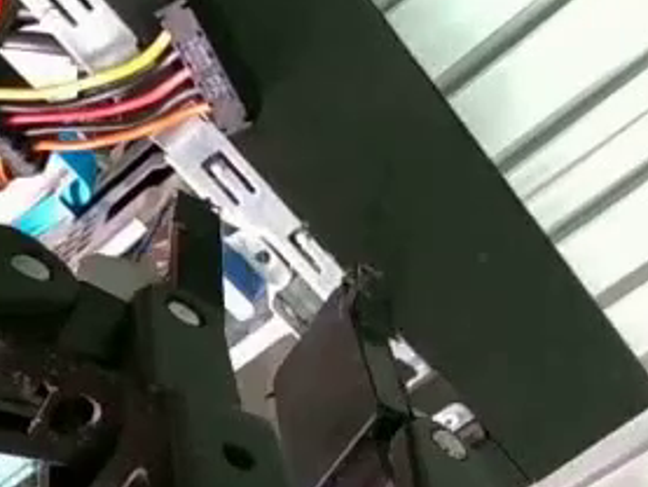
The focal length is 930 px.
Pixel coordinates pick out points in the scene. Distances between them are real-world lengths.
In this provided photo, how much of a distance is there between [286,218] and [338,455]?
7.4 cm

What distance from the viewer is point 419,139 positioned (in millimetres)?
186

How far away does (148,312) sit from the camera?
0.111 meters

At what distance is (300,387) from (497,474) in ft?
0.296

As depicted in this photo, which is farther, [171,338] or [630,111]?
[630,111]

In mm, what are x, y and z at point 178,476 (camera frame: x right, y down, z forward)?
(-13, 21, 83)

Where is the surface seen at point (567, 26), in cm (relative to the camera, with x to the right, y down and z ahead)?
(8.6, -7.7, 35.8)

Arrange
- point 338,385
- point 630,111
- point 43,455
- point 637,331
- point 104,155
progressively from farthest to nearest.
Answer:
point 637,331
point 630,111
point 104,155
point 338,385
point 43,455

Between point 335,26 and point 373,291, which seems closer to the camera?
point 373,291

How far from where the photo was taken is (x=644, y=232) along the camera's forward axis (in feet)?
1.292

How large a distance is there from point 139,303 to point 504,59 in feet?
0.892

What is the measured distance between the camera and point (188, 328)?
0.111 m

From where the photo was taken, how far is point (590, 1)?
355mm

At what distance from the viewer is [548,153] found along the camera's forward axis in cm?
37.7

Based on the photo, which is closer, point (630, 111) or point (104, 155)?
point (104, 155)

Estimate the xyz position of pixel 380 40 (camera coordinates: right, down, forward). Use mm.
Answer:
(10, -37, 178)

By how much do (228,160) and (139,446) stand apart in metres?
0.102

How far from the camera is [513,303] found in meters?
0.203

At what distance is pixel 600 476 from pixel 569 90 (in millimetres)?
185

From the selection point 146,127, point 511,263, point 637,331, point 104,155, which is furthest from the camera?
point 637,331

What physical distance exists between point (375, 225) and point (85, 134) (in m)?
0.061

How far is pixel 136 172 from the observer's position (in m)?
0.254

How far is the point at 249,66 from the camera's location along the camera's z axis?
0.581 ft
